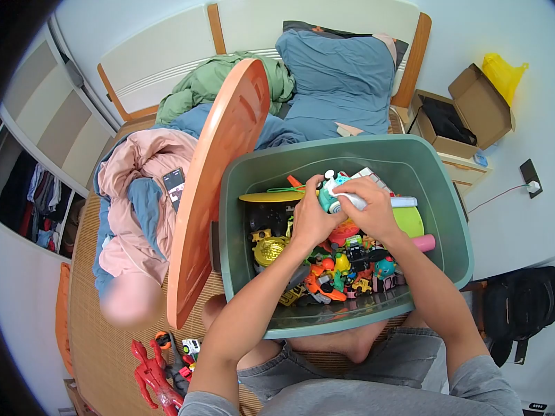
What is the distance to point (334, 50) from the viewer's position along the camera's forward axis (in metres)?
0.570

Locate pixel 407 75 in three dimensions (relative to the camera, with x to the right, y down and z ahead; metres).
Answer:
(0.500, -0.554, 0.625)

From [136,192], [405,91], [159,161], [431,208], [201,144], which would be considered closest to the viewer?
[201,144]

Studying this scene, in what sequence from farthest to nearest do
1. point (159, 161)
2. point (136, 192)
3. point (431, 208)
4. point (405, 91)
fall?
point (405, 91) → point (159, 161) → point (136, 192) → point (431, 208)

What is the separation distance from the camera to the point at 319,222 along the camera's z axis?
1.133 ft

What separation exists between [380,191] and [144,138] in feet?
2.194

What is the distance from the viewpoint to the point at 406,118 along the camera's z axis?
0.734 metres

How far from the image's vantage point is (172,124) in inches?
31.07

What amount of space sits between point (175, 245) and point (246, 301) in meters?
0.132

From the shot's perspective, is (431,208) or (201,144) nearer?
(201,144)

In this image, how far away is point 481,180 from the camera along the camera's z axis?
0.619 meters

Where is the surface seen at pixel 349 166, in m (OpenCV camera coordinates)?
(0.186, -0.111, 0.533)

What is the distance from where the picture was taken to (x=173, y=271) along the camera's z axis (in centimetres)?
28.8

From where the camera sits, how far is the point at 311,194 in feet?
1.230

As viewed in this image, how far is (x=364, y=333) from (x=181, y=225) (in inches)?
20.30

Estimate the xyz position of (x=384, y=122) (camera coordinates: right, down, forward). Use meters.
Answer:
(0.383, -0.323, 0.670)

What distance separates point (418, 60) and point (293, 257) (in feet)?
2.855

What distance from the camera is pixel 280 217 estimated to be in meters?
0.512

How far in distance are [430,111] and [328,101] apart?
0.431 metres

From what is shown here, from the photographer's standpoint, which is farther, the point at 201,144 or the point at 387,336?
the point at 387,336

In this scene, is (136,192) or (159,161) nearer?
(136,192)

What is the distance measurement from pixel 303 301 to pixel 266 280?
28.7cm

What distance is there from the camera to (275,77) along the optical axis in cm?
68.7
